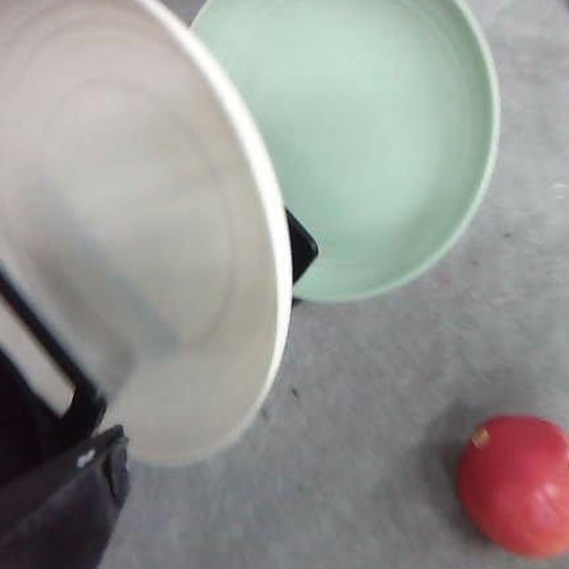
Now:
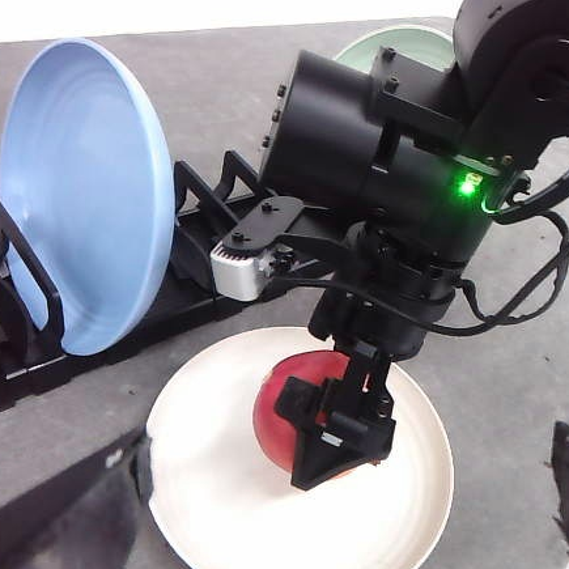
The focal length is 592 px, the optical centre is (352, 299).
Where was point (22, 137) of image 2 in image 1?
out of view
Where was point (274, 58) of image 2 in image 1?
out of view
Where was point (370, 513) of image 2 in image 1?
out of view
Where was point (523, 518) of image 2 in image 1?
out of view
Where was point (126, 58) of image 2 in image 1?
out of view
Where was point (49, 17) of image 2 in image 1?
out of view
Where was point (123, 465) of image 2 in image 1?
on the gripper
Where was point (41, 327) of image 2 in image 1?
out of view
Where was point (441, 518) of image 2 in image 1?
out of view
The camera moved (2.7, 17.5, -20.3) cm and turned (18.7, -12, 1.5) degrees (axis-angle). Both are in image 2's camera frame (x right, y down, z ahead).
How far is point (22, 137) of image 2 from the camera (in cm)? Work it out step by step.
In image 1: out of view, so can't triangulate
Depth ≈ 43.8 cm
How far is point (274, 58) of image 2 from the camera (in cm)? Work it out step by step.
In image 1: out of view, so can't triangulate
Depth ≈ 83.7 cm
